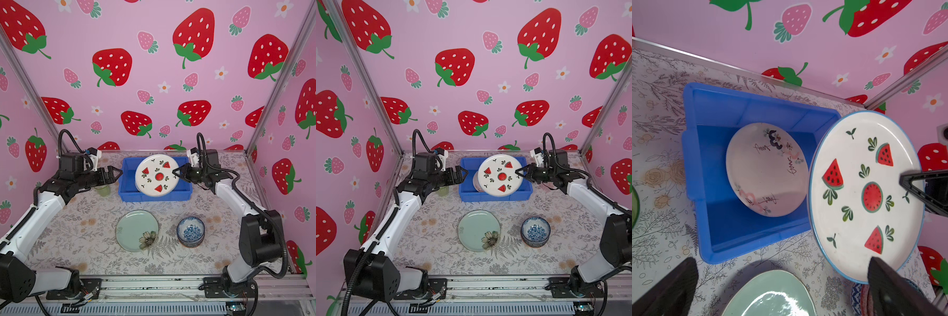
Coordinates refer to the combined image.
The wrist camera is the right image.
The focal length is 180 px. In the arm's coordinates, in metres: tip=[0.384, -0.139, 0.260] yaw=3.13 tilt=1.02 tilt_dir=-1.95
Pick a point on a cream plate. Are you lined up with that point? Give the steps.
Cream plate: pixel (766, 169)
Spot straight below the gripper: (717, 264)
Error right in the image ~ 0.090 m
Error up in the image ~ 0.166 m
Image right, in the arm's axes = (cos(yaw), sin(yaw)) = (cos(3.13), sin(3.13)) = (-1.000, 0.012)
Image up, in the arm's axes = (-sin(yaw), cos(yaw)) = (-0.012, -1.000)
Move = error right * image right + error up * image up = 0.090 * (-1.000, 0.012) + 0.166 * (-0.012, -1.000) = (-0.092, -0.165) m
New position = tip + move = (0.384, -0.139) + (-0.092, -0.165) = (0.292, -0.304) m
Length of the move = sqrt((-0.092)**2 + (-0.165)**2) = 0.189 m
Lined up (within 0.02 m)? 0.189 >= 0.02, so no
